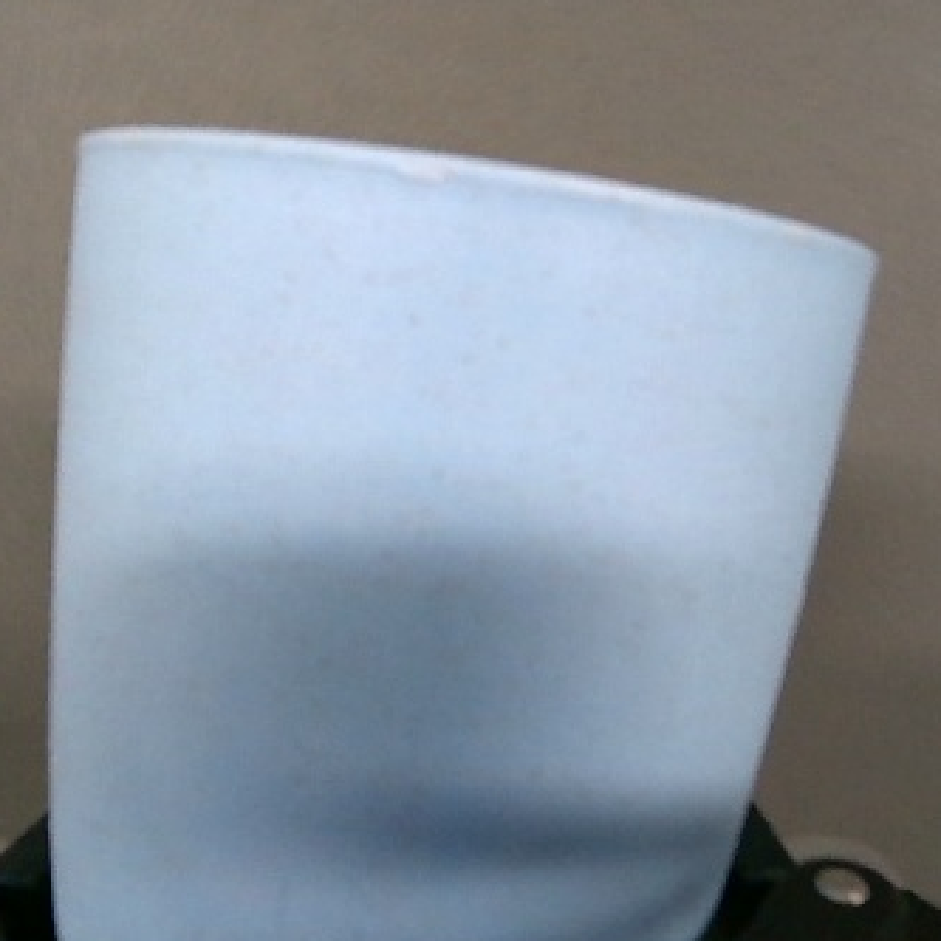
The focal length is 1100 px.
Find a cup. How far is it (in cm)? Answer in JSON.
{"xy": [447, 462], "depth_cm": 7.8}
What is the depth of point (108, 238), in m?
0.08
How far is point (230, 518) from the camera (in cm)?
8.1
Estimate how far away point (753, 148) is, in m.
0.26
